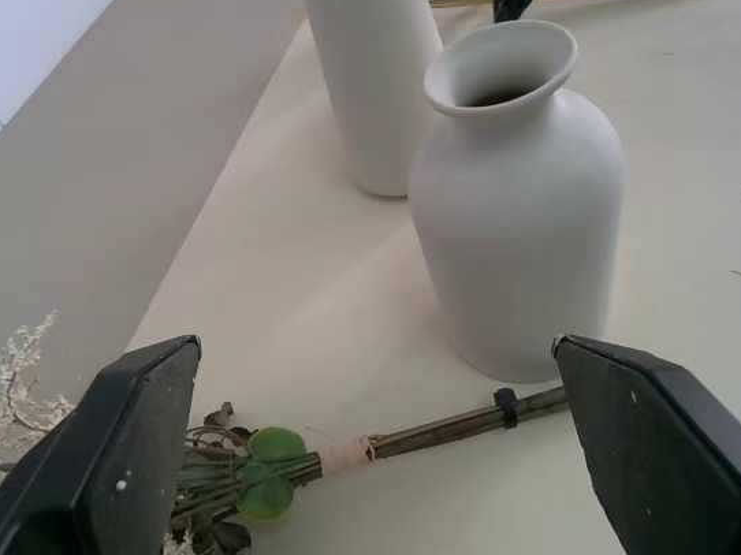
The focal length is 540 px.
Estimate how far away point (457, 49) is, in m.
0.187
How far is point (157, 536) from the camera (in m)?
0.079
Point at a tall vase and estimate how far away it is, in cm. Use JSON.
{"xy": [517, 178], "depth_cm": 17.3}
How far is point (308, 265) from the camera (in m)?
0.346
